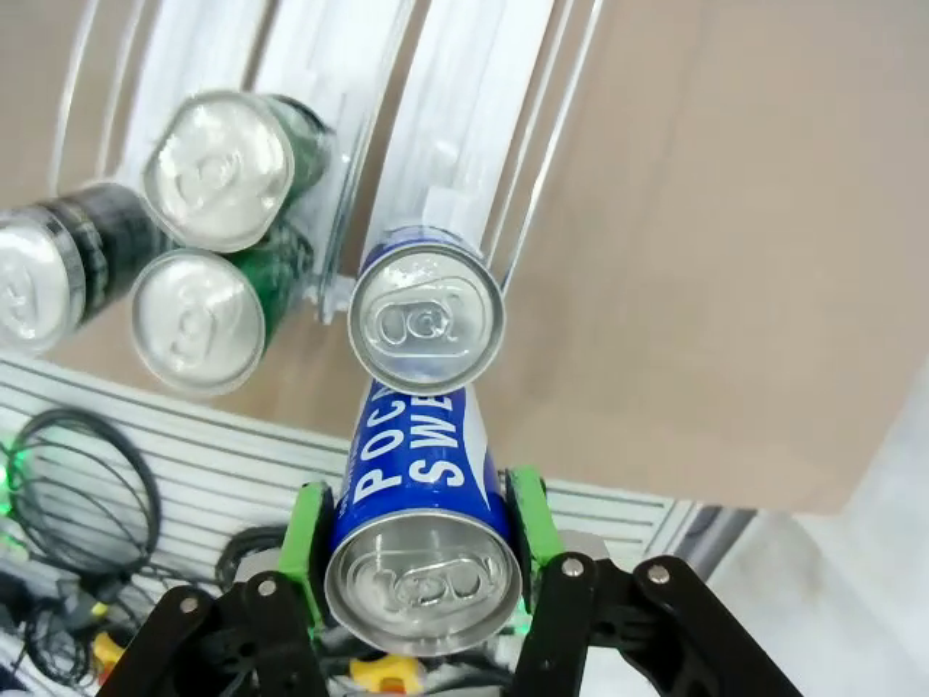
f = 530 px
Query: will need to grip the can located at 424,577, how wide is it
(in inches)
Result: ~1.7 inches
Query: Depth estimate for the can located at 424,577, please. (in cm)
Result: ~11.7 centimetres
